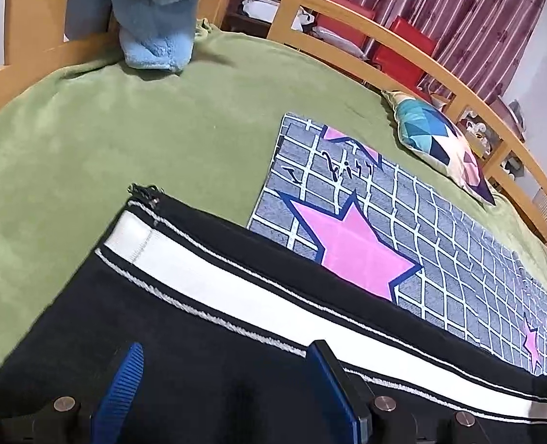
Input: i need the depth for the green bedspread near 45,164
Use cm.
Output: about 21.6cm
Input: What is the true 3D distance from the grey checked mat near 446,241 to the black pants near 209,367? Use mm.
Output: about 409mm
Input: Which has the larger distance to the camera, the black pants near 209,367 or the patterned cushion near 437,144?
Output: the patterned cushion
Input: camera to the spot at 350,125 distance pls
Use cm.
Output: about 60.8cm
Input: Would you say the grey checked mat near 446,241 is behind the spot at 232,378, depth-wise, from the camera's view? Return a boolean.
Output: true
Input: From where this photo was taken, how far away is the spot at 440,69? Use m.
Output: about 0.805m
